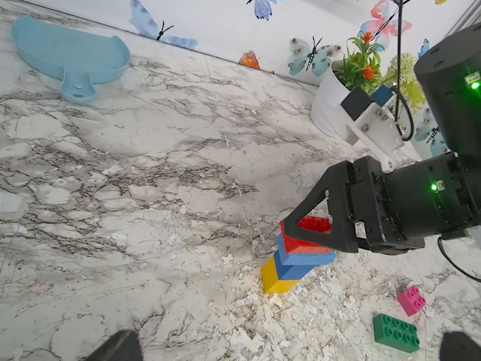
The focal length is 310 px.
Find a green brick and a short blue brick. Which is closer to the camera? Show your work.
Green brick: at (395, 333), depth ≈ 42.5 cm
Short blue brick: at (288, 272), depth ≈ 33.8 cm
Comparison: 33.8 < 42.5
Closer: short blue brick
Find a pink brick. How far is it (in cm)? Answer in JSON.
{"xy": [410, 299], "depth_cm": 47.8}
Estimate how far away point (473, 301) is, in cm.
58.4
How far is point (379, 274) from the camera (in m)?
0.51
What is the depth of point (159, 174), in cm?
42.4
